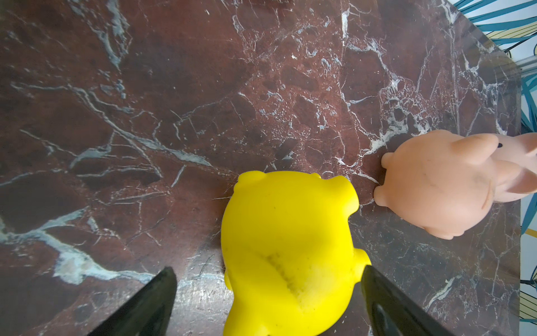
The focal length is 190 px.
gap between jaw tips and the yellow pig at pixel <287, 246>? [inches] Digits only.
1.0
